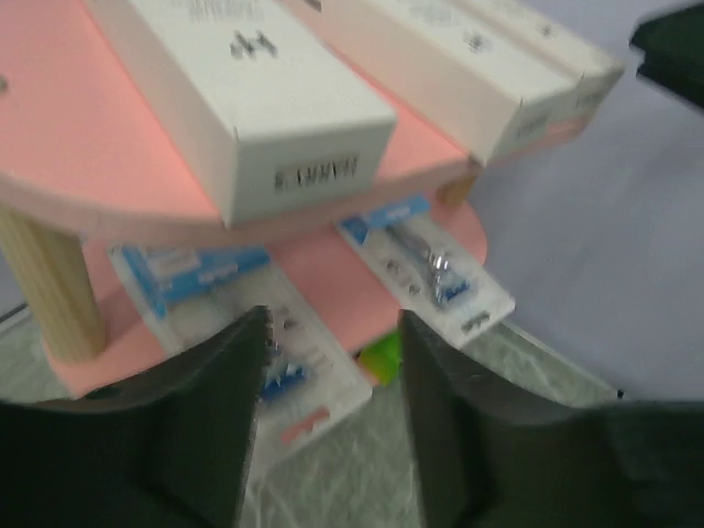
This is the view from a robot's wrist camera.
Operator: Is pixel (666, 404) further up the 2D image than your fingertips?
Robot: no
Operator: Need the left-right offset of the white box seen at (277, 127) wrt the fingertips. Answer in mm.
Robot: 14 mm left
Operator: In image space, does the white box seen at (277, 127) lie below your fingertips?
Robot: no
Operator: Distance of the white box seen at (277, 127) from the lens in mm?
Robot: 114 mm
